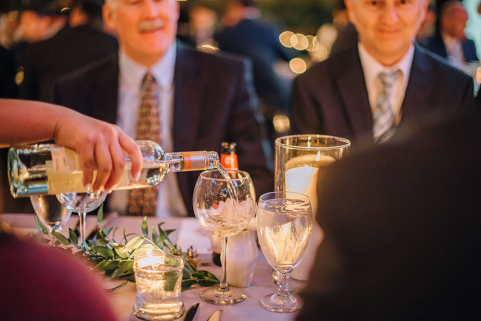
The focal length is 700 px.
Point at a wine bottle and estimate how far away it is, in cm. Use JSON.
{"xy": [69, 172], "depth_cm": 101.2}
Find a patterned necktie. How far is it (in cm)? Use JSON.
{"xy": [146, 133], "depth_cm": 160.1}
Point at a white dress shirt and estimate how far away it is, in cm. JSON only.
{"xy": [166, 118], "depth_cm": 163.0}
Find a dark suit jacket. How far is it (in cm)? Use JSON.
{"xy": [194, 108], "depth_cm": 162.8}
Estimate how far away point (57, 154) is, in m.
1.010
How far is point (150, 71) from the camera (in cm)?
162.0
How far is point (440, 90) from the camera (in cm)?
155.9
